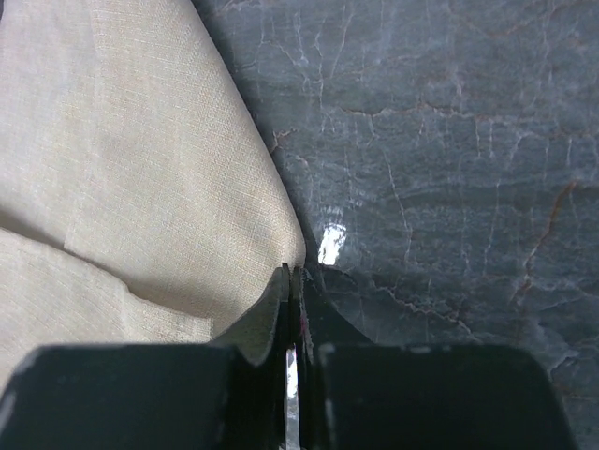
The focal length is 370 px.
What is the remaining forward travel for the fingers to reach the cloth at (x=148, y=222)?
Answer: 4cm ahead.
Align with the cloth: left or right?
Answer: Confirmed: left.
